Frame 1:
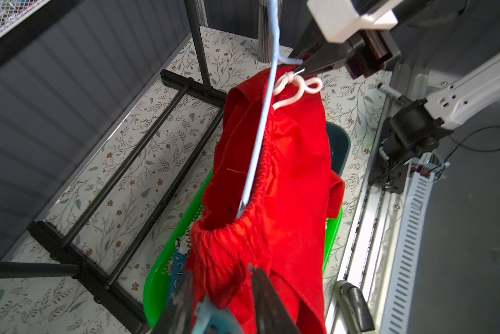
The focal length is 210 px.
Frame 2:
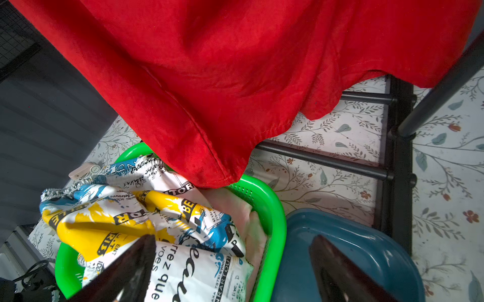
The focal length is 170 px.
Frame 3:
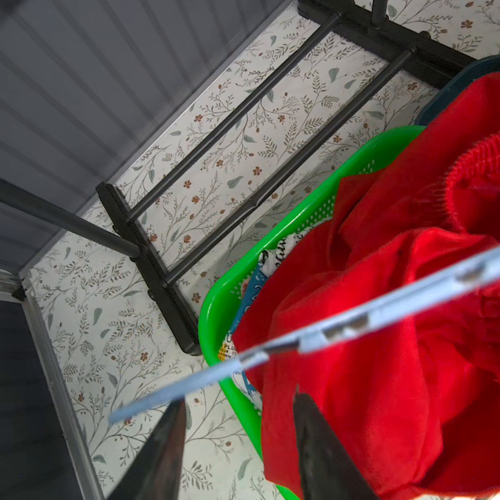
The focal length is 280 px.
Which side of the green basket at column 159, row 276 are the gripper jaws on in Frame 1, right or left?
right

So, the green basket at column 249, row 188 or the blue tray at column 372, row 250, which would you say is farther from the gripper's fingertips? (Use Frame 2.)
the blue tray

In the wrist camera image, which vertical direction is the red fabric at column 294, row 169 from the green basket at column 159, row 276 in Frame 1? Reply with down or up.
up

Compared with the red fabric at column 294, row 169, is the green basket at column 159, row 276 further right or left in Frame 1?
left

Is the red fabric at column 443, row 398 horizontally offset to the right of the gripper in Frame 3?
yes

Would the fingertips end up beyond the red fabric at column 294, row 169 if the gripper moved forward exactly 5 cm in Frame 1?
no

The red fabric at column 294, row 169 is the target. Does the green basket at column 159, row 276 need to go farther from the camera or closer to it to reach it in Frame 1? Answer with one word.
closer

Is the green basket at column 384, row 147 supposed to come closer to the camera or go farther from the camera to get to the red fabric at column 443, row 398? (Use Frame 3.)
closer

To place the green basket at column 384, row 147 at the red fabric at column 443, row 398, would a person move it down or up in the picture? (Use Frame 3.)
down

